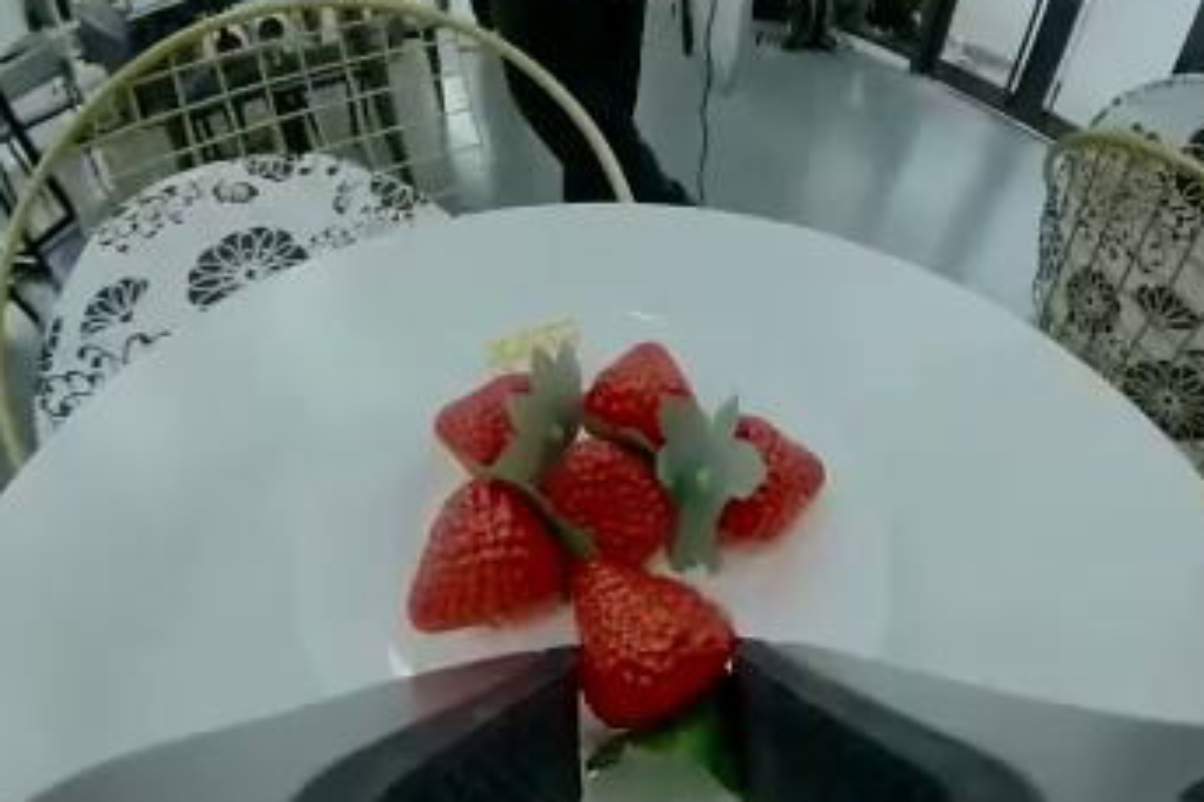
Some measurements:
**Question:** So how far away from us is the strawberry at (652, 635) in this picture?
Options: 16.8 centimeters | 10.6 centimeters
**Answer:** 10.6 centimeters

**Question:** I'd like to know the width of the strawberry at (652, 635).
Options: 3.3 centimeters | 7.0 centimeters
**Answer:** 3.3 centimeters

